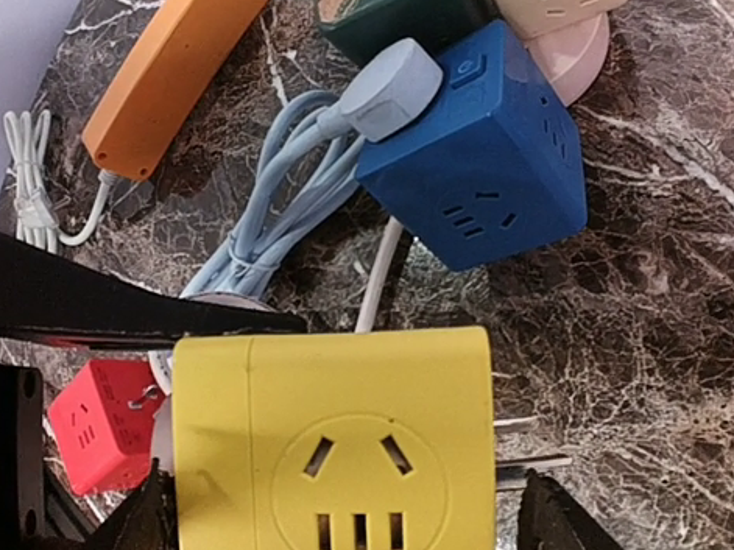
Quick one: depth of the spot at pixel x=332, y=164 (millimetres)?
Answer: 246
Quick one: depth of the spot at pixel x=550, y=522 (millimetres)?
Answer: 79
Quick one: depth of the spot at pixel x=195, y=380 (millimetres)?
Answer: 93
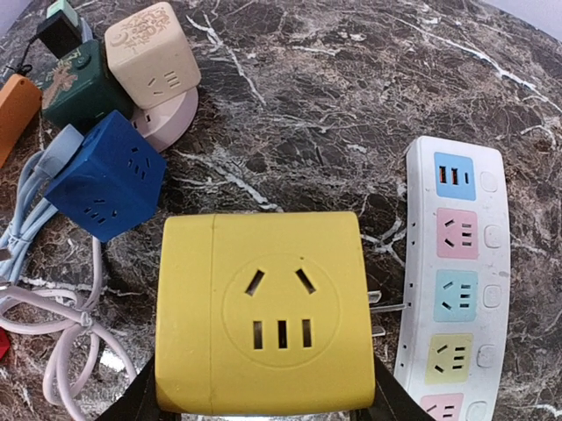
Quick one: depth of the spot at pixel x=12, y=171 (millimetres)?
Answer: 259
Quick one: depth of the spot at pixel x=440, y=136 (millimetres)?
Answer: 227
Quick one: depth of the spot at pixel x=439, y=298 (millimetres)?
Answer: 167
